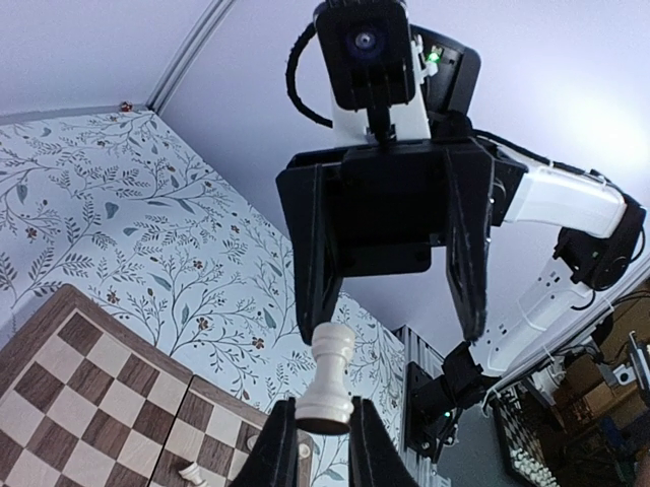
<question>What distance is the cream rook at (327,386) from the camera at? No need to be exact.</question>
<answer>3 in</answer>
<question>distance from camera to pixel (152,136)? No need to be exact.</question>
<answer>22 in</answer>
<question>Pixel (432,387) is how far from the camera? No need to be exact.</question>
<answer>20 in</answer>
<question>Need the farther of pixel (137,76) and pixel (27,259) from the camera.</question>
<answer>pixel (137,76)</answer>
<question>depth check: pixel (106,143) beyond pixel (527,83)?</question>
<answer>no</answer>
